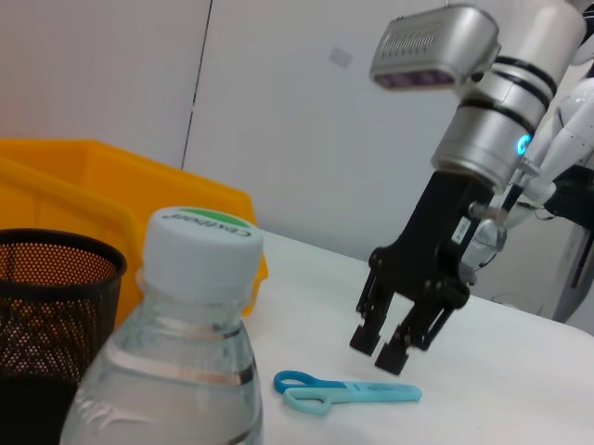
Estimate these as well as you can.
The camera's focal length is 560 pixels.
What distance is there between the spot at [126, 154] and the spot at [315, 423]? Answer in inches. 11.3 in.
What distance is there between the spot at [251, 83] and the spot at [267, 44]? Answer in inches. 2.3 in.
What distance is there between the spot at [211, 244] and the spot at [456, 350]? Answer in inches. 18.7 in.
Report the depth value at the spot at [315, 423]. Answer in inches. 15.4 in.
